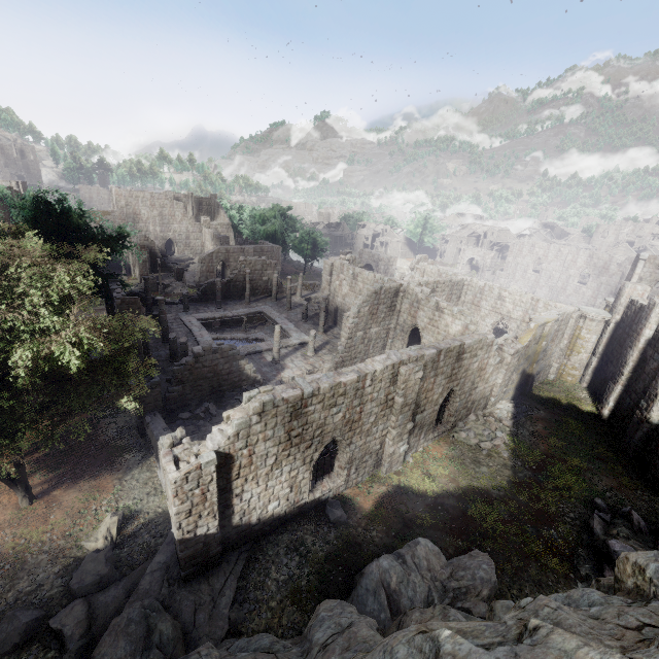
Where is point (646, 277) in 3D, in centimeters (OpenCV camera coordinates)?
(3064, -503, 3189)

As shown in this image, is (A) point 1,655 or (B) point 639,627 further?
(A) point 1,655

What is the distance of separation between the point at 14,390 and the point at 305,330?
78.7 feet

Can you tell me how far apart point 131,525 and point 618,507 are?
22246mm

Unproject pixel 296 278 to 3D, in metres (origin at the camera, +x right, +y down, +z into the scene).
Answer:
(-5.94, -9.05, 58.53)

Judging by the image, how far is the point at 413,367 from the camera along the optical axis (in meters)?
14.8

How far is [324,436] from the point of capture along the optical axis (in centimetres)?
1336

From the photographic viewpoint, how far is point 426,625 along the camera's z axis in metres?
4.96

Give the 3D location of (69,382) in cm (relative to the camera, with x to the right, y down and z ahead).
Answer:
(-1055, 215, 1338)

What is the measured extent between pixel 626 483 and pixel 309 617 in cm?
1713

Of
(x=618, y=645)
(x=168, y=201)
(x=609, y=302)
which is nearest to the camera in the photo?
(x=618, y=645)

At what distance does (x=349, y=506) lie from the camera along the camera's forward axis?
49.9ft

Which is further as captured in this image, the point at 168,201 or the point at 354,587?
the point at 168,201

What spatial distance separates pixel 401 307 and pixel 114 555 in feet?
76.8

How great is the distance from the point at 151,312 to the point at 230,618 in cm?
2890

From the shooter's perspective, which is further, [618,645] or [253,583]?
[253,583]

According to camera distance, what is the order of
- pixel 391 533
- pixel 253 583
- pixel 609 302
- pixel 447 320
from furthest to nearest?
pixel 609 302 > pixel 447 320 > pixel 391 533 > pixel 253 583

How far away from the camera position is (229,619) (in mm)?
10648

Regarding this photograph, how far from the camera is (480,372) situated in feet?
64.8

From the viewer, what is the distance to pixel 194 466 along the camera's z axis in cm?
962

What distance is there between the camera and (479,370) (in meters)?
19.6

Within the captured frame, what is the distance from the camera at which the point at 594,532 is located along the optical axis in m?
14.0

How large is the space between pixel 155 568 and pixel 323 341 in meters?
22.2
